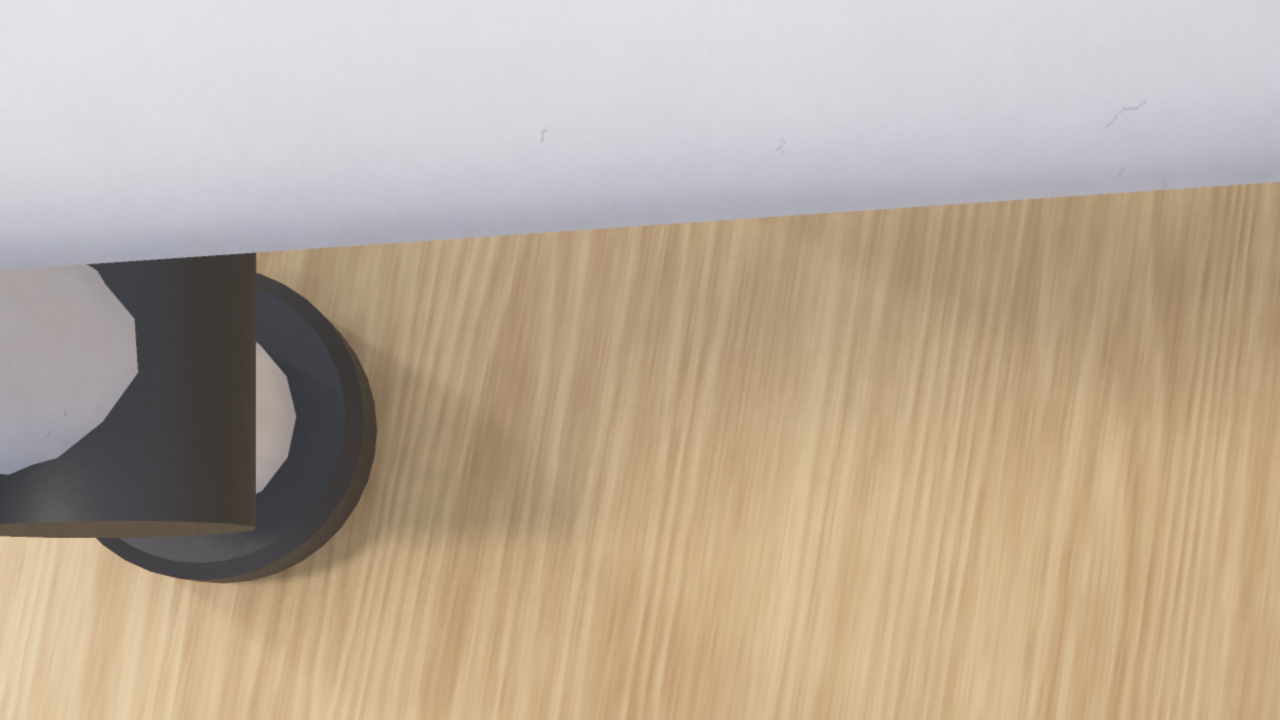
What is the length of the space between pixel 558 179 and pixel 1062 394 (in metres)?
0.329

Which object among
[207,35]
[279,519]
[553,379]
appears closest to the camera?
[207,35]

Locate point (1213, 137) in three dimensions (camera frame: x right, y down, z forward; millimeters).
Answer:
(73, -28, 279)

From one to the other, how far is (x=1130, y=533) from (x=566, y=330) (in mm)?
154

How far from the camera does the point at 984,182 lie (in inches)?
10.96

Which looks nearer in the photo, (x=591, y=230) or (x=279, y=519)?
(x=279, y=519)

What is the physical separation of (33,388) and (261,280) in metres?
0.153

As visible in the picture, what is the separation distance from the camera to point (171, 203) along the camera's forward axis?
25.2 cm

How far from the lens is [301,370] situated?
0.532 m

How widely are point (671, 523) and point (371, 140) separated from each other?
0.320 meters

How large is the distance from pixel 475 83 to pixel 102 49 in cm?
4.2

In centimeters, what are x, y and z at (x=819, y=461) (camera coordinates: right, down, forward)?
(4.6, 2.6, 56.4)

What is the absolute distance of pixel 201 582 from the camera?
560 millimetres

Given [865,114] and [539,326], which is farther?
[539,326]

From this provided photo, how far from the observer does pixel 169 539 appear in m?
0.527

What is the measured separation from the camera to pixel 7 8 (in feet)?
0.794

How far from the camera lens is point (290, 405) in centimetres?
52.5

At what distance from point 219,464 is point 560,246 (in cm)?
17.1

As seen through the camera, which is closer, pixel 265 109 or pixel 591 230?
pixel 265 109

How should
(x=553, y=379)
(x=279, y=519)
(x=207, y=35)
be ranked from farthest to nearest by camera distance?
(x=553, y=379), (x=279, y=519), (x=207, y=35)

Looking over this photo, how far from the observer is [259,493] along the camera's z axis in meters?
0.528

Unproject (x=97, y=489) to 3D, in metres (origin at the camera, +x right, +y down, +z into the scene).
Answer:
(-0.100, 0.024, 0.404)

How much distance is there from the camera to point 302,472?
529 millimetres
